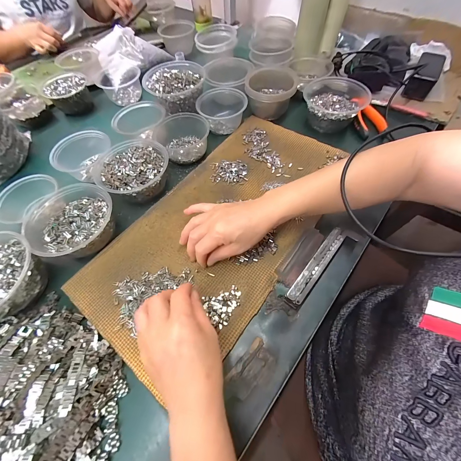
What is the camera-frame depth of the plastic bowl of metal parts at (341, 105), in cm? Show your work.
Edge pixels: (303, 98), (371, 98)
Actual span across the line of sight ≈ 15.8 cm
Apparent span = 371 − 303 = 68 px
Focal length ≈ 220 px
Depth = focal length × actual span ÷ apparent span = 220 × 15.8 ÷ 68 = 51.1 cm
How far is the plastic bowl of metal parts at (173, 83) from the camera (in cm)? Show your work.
Edge pixels: (142, 86), (203, 86)
Actual span across the line of sight ≈ 14.8 cm
Apparent span = 203 − 142 = 61 px
Depth = focal length × actual span ÷ apparent span = 220 × 14.8 ÷ 61 = 53.4 cm
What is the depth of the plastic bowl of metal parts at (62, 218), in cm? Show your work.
Edge pixels: (22, 225), (114, 225)
Actual span across the line of sight ≈ 15.8 cm
Apparent span = 114 − 22 = 92 px
Depth = focal length × actual span ÷ apparent span = 220 × 15.8 ÷ 92 = 37.8 cm
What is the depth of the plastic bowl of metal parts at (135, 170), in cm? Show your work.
Edge pixels: (92, 170), (166, 170)
Actual span across the line of sight ≈ 14.6 cm
Apparent span = 166 − 92 = 74 px
Depth = focal length × actual span ÷ apparent span = 220 × 14.6 ÷ 74 = 43.4 cm
